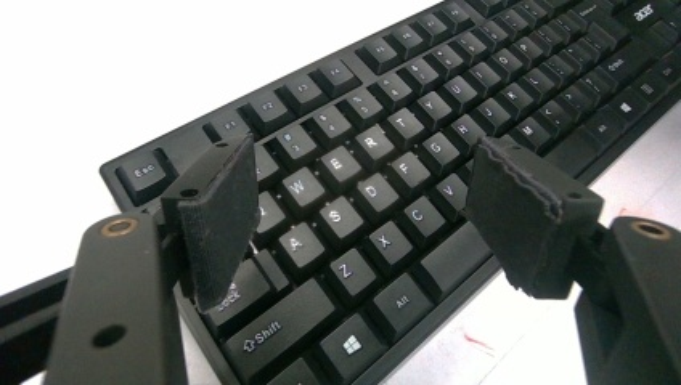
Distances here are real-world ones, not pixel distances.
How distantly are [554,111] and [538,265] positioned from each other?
131mm

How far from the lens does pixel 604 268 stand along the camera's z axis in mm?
64

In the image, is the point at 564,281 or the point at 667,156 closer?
the point at 564,281

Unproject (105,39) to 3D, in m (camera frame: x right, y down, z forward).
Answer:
(-0.125, -0.082, 0.185)

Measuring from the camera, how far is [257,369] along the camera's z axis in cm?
11.1

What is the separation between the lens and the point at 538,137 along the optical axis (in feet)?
0.544

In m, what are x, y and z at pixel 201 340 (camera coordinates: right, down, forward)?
(-0.046, 0.050, 0.117)

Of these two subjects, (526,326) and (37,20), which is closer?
(526,326)

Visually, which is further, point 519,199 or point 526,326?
point 526,326

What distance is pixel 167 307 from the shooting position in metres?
0.056

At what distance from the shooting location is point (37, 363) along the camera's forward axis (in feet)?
0.193

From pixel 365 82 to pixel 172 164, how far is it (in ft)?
0.317

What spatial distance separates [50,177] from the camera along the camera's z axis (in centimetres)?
15.0

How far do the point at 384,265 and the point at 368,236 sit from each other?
0.013 metres

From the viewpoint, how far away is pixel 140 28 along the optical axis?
19.1 cm

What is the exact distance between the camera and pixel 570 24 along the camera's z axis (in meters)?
0.204

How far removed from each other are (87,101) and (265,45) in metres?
0.094
